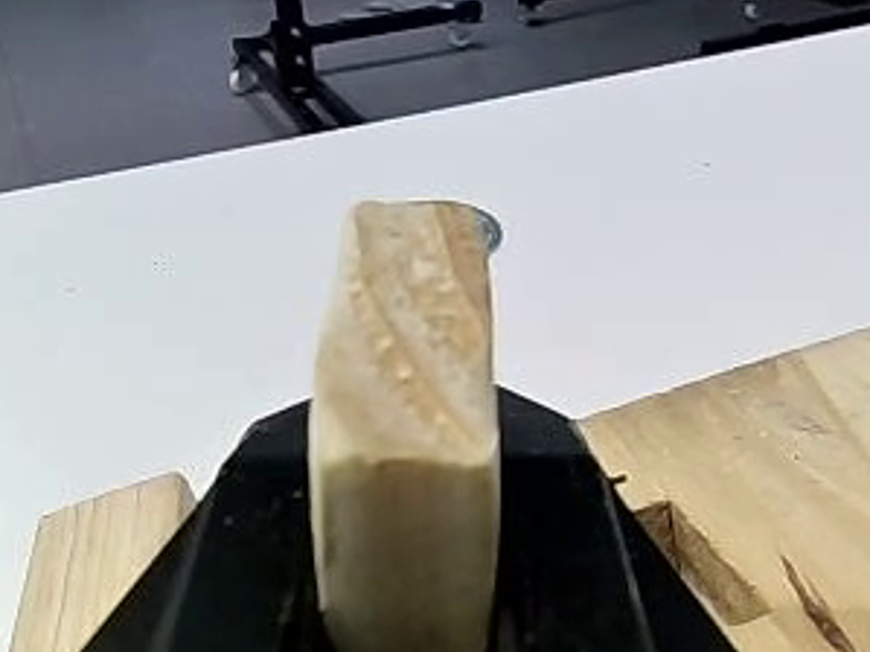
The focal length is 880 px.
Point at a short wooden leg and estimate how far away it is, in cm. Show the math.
Position in the image: (408, 362)
Endpoints: (315, 587), (493, 587)
Size in pixels = 493 - 315 = 178 px
Actual size ~ 1.3 cm
Distance = focal length * actual size / size in pixels = 880 * 1.3 / 178 = 6.4 cm
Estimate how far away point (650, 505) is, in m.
0.204
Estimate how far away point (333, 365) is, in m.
0.068
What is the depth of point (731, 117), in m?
0.455
